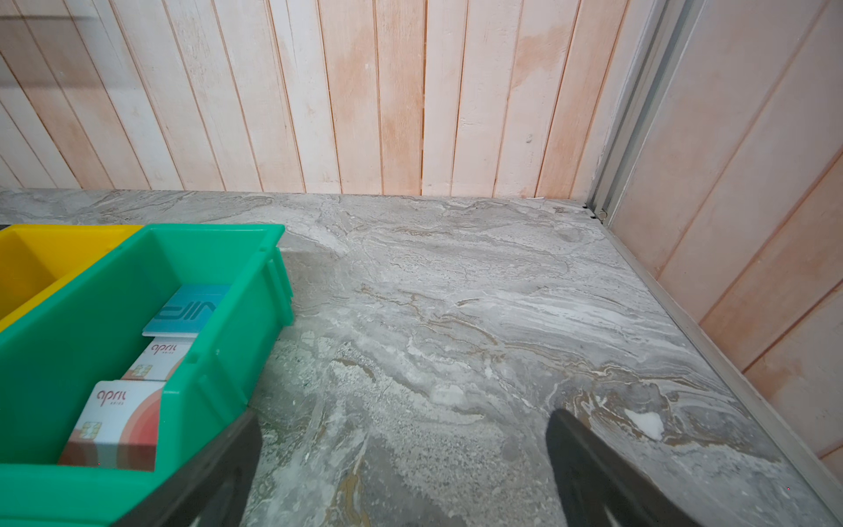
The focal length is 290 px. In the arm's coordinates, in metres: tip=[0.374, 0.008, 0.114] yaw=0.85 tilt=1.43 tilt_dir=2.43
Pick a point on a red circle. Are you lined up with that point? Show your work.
Red circle: at (148, 425)
Spot straight below the gripper: below the picture
Offset right in the picture ≈ -0.158 m
Offset up in the picture ≈ 0.046 m
Picture right, in the arm's axes = (cos(yaw), sin(yaw)) = (cos(0.85), sin(0.85)) = (0.660, 0.751)
Picture up, in the arm's axes = (-sin(yaw), cos(yaw)) = (-0.751, 0.660)
Move = offset right × picture right + offset up × picture up = -0.158 × (0.660, 0.751) + 0.046 × (-0.751, 0.660) = (-0.139, -0.088) m
New position = tip + move = (0.374, 0.008) + (-0.139, -0.088) = (0.235, -0.080) m
Length of the move = √((-0.139)² + (-0.088)²) = 0.165 m
Lined up (within 0.02 m)? 0.165 ≥ 0.02, so no
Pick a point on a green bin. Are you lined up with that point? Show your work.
Green bin: at (214, 231)
Spot straight below the gripper: below the picture
Offset right in the picture ≈ -0.151 m
Offset up in the picture ≈ 0.161 m
Picture right, in the arm's axes = (cos(yaw), sin(yaw)) = (cos(0.85), sin(0.85)) = (0.660, 0.751)
Picture up, in the arm's axes = (-sin(yaw), cos(yaw)) = (-0.751, 0.660)
Move = offset right × picture right + offset up × picture up = -0.151 × (0.660, 0.751) + 0.161 × (-0.751, 0.660) = (-0.221, -0.007) m
New position = tip + move = (0.374, 0.008) + (-0.221, -0.007) = (0.153, 0.001) m
Length of the move = √((-0.221)² + (-0.007)²) = 0.221 m
Lined up (within 0.02 m)? 0.221 ≥ 0.02, so no
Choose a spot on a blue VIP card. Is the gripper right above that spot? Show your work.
Blue VIP card: at (187, 312)
Spot straight below the gripper: below the picture
Offset right in the picture ≈ -0.181 m
Offset up in the picture ≈ 0.132 m
Picture right, in the arm's axes = (cos(yaw), sin(yaw)) = (cos(0.85), sin(0.85)) = (0.660, 0.751)
Picture up, in the arm's axes = (-sin(yaw), cos(yaw)) = (-0.751, 0.660)
Move = offset right × picture right + offset up × picture up = -0.181 × (0.660, 0.751) + 0.132 × (-0.751, 0.660) = (-0.219, -0.049) m
New position = tip + move = (0.374, 0.008) + (-0.219, -0.049) = (0.155, -0.041) m
Length of the move = √((-0.219)² + (-0.049)²) = 0.224 m
Lined up (within 0.02 m)? 0.224 ≥ 0.02, so no
